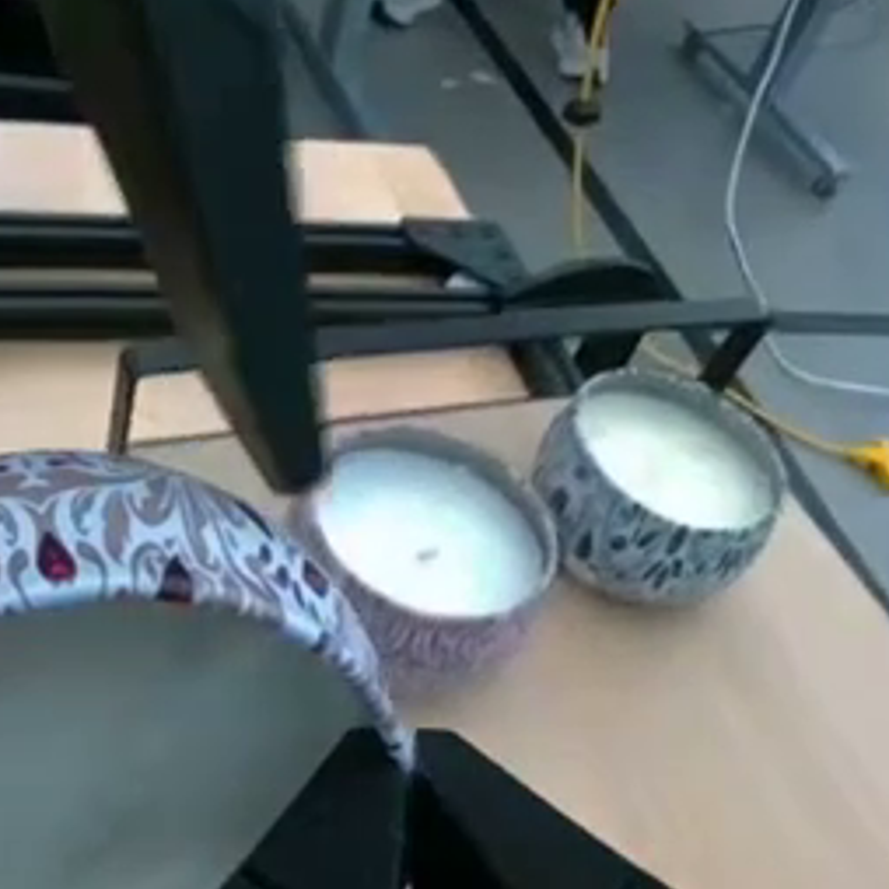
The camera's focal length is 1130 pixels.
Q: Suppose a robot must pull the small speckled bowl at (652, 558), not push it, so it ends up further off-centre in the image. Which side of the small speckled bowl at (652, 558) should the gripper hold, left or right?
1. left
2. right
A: 2
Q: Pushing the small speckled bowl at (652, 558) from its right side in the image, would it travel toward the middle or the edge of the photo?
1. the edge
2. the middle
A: 2
